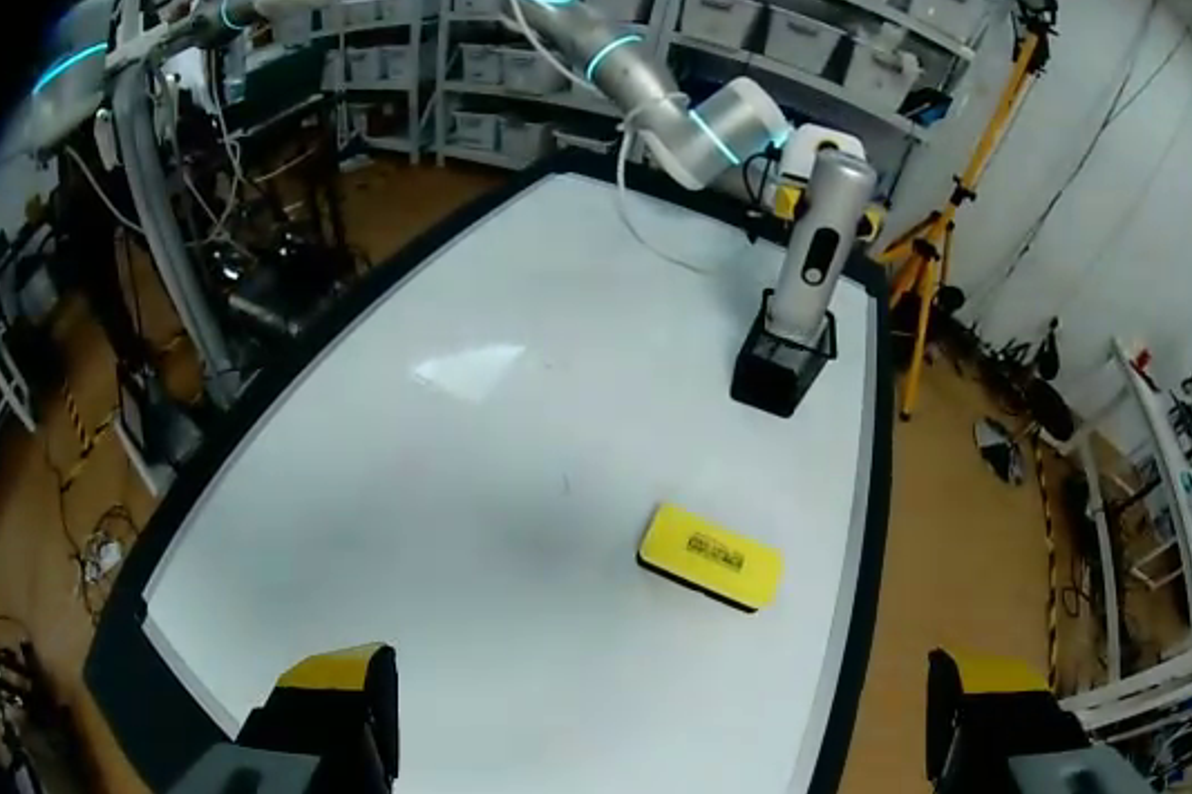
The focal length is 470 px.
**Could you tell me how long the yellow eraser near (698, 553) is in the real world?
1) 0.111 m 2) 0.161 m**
1

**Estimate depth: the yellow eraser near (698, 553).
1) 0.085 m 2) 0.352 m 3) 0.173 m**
2

